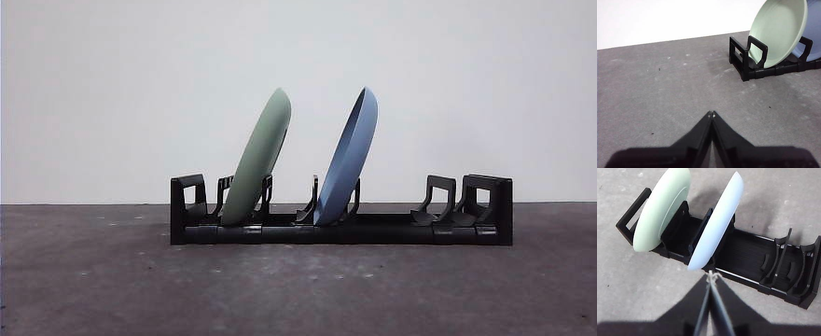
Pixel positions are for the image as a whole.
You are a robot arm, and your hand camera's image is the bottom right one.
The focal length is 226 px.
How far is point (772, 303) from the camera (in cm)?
41.9
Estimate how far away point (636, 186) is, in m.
0.64
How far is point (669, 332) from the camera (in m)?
0.06
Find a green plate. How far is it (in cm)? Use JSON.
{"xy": [661, 205], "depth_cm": 37.3}
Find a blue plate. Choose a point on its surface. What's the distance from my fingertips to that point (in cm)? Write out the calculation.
Where the fingertips would meet: at (712, 278), depth ≈ 13.4 cm
Blue plate: at (716, 228), depth ≈ 31.5 cm
Forward = object depth - fingertip depth = 31.5 - 13.4 = 18.1 cm
Right of the fingertips ≈ 0.5 cm
Down from the fingertips ≈ -3.5 cm
Distance = √(forward² + right² + down²) = √(18.1² + 0.5² + (-3.5)²) = 18.4 cm
